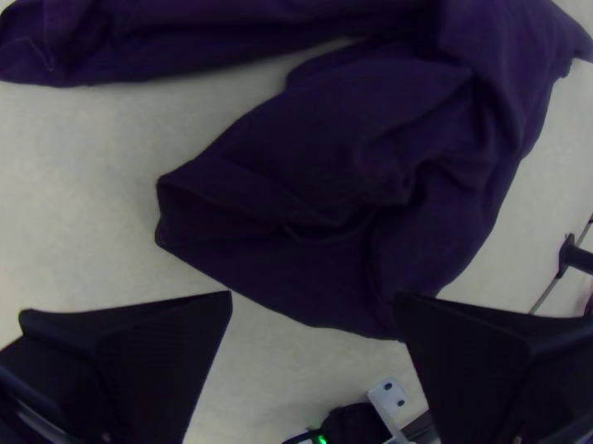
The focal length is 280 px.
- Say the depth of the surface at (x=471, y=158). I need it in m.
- The camera is 0.125 meters from the surface at (x=471, y=158).
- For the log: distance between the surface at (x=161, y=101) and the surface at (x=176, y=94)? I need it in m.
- Estimated: 0.010 meters.
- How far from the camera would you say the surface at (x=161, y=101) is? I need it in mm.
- Somewhere near 132 millimeters.
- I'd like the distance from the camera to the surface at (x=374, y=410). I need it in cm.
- Close to 19.3 centimeters.
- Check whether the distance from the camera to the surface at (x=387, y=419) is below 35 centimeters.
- yep
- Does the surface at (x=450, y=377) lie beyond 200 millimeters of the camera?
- nope
